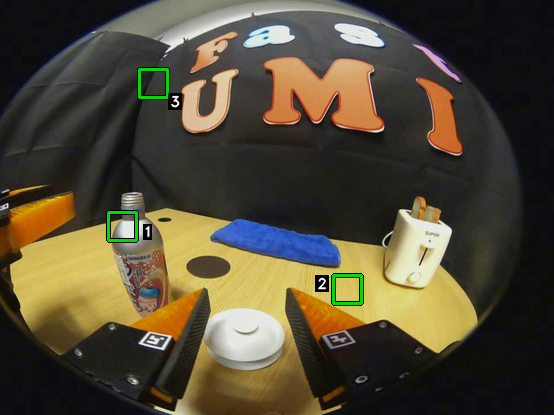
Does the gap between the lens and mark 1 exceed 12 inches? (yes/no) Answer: No.
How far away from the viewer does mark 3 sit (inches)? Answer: Depth: 23.7 inches.
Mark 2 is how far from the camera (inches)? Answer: Close to 12.1 inches.
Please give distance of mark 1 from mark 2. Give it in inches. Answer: The distance is about 14.7 inches.
